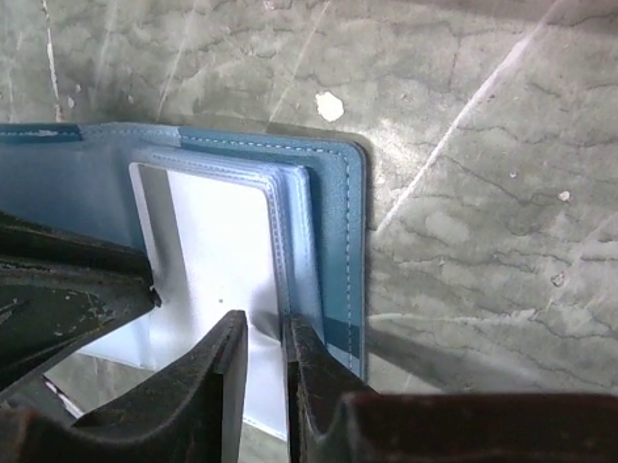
the depth at pixel (555, 269)? (Unit: meters) Answer in JSON. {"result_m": 0.11}
How far does the camera sit from pixel (550, 350)? (Unit: meters) Answer in JSON. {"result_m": 0.12}
Work out which of pixel (160, 179) and pixel (576, 377) is closer to the camera. Answer in JSON. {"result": "pixel (576, 377)"}
What's the depth to pixel (276, 70)? (Unit: meters) Answer in JSON. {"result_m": 0.13}
Can you tell how far pixel (454, 165) is from the camera? (Unit: meters) Answer in JSON. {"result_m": 0.11}
